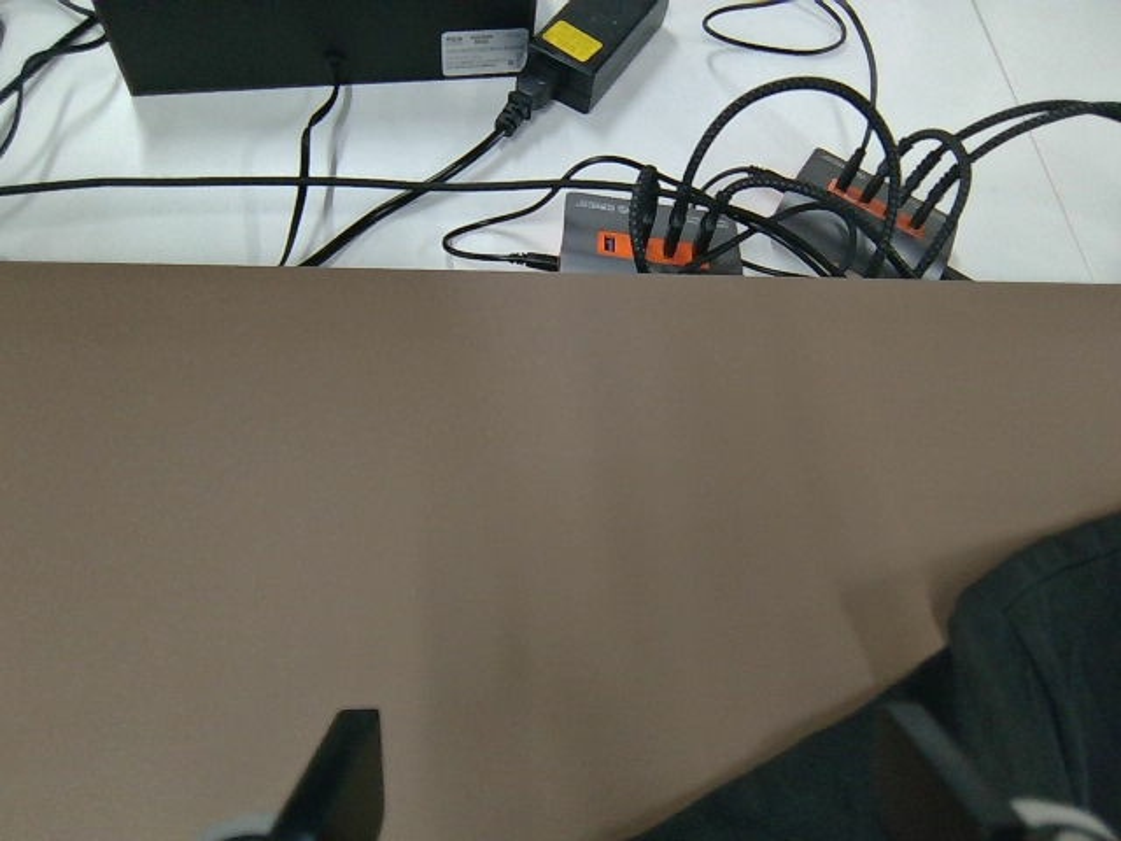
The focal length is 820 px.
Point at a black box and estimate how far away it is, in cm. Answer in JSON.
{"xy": [172, 44], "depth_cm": 44.4}
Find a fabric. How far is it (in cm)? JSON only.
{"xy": [1022, 687], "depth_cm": 28.4}
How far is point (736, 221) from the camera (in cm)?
45.8
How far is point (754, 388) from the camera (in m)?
0.343
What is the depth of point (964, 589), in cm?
30.8
